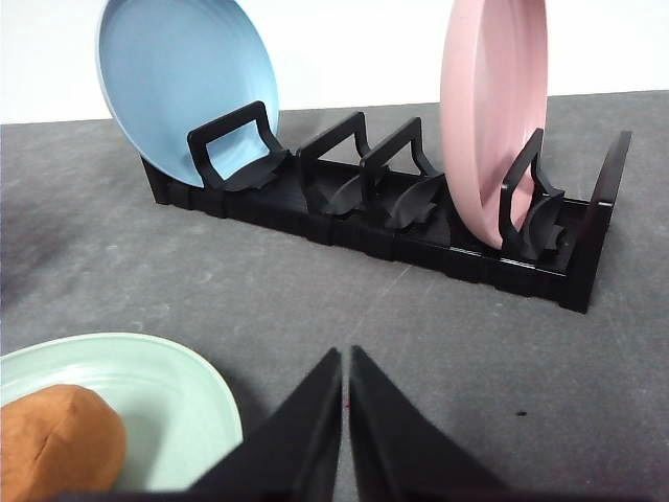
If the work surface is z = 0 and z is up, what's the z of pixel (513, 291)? 0 mm
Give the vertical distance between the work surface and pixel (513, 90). 98 mm
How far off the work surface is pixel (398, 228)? 22 mm
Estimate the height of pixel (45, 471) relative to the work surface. 53 mm
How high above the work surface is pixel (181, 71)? 114 mm
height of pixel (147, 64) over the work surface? 129 mm
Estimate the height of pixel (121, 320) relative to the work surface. 0 mm
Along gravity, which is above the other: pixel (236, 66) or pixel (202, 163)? Pixel (236, 66)
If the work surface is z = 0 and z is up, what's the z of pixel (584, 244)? 47 mm
